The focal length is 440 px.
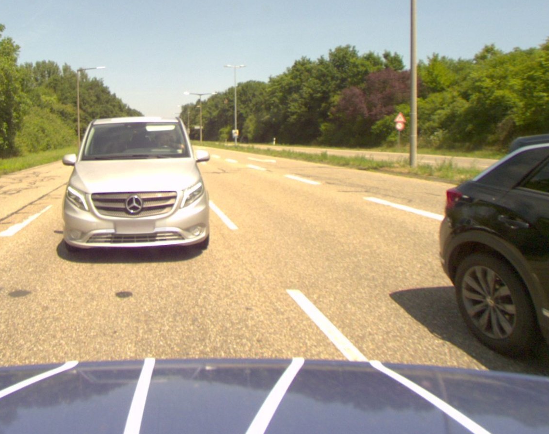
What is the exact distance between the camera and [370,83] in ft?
163

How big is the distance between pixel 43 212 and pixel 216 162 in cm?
1696

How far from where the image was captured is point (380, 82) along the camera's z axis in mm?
48433

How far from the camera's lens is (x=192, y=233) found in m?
5.19

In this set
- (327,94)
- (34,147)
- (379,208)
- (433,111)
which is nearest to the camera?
(379,208)

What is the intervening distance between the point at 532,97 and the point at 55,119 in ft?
169

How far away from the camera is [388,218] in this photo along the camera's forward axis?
30.5 ft

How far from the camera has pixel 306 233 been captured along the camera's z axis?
7.79 m

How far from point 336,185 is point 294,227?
675 centimetres

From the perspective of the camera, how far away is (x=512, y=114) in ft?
116

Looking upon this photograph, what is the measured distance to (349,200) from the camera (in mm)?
11432

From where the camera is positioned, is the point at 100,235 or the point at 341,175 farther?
the point at 341,175

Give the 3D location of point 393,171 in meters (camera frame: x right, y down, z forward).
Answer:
(3.97, -1.74, 17.51)

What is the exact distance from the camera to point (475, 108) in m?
38.9

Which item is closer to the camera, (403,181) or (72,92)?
(403,181)

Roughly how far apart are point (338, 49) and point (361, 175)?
4742 centimetres

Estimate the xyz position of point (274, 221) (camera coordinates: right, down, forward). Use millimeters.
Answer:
(-93, 77, 8717)

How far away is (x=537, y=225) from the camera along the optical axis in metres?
3.30

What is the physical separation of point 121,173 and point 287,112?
213 ft

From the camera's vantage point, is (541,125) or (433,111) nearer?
(541,125)

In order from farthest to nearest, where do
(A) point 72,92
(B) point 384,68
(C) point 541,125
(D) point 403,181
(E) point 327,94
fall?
(A) point 72,92 → (E) point 327,94 → (B) point 384,68 → (C) point 541,125 → (D) point 403,181

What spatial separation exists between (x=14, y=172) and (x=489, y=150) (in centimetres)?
3142

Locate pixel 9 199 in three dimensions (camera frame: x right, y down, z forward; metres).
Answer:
(-7.02, -0.31, 10.49)
